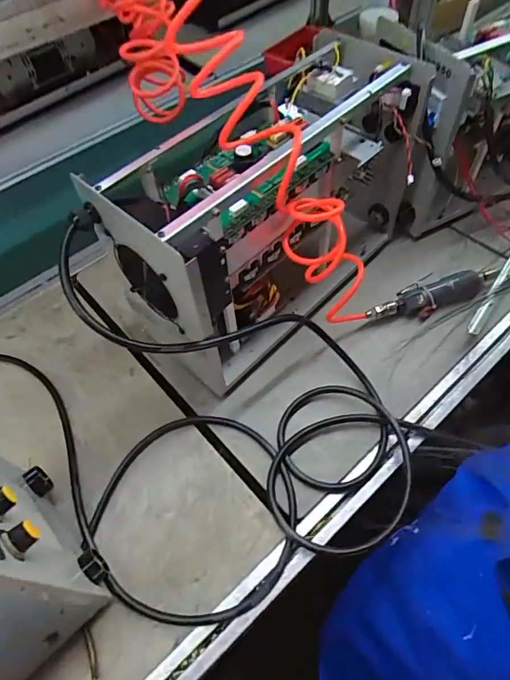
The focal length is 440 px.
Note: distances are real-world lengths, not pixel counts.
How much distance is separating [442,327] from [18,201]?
0.93 meters

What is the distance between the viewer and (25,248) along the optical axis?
817mm

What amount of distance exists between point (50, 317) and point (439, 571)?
700mm

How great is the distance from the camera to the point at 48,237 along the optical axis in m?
0.81

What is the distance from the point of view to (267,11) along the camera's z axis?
1.46m

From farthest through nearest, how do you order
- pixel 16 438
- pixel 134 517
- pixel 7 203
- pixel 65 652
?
pixel 7 203 > pixel 16 438 > pixel 134 517 > pixel 65 652

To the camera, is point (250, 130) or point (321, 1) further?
point (321, 1)

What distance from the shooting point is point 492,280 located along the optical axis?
2.440ft

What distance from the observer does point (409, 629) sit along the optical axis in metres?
0.49

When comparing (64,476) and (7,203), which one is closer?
(64,476)

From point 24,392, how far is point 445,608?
649 mm

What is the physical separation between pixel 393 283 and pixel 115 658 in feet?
2.17

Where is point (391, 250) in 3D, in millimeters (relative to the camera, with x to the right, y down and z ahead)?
(254, -167, 819)

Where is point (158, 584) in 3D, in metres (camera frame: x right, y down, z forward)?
(-0.118, 0.299, 0.538)

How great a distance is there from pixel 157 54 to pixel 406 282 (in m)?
0.52

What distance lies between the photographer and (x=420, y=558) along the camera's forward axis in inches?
19.82

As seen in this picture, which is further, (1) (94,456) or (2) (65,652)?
(1) (94,456)

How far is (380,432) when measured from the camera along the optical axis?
2.058ft

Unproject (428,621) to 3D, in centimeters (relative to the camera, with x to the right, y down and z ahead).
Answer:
(18.7, 30.2, 47.2)

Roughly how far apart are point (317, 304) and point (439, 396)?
0.785 feet

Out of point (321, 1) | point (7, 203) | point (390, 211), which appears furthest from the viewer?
point (321, 1)

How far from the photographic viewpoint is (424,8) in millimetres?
1003

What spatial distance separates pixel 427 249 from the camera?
0.82 m
